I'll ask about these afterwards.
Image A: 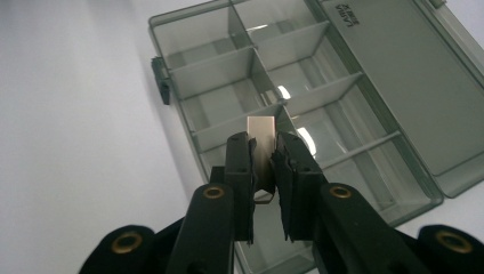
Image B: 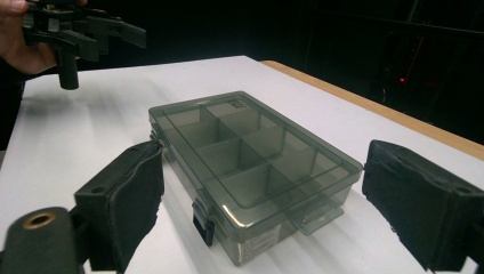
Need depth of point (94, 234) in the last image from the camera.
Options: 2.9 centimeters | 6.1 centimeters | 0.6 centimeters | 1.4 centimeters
6.1 centimeters
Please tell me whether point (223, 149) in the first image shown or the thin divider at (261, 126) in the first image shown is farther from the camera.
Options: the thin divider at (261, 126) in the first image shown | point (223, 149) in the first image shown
point (223, 149) in the first image shown
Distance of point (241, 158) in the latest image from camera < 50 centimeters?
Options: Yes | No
Yes
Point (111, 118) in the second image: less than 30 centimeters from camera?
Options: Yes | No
No
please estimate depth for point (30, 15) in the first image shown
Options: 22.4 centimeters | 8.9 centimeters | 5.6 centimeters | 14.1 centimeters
22.4 centimeters
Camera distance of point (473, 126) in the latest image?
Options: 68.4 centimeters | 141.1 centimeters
141.1 centimeters
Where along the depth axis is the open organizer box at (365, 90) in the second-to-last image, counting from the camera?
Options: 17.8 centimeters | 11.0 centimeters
17.8 centimeters
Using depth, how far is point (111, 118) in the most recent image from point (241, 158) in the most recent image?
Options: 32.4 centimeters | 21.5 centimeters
21.5 centimeters
